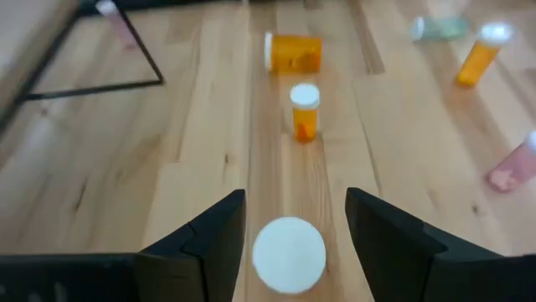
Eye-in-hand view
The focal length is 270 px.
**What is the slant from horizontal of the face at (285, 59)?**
82°

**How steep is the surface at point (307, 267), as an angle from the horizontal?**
4°

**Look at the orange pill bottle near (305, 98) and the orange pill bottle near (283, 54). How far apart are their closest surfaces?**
0.093 m

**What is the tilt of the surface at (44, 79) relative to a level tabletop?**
0°

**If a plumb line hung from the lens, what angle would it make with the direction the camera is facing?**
34°

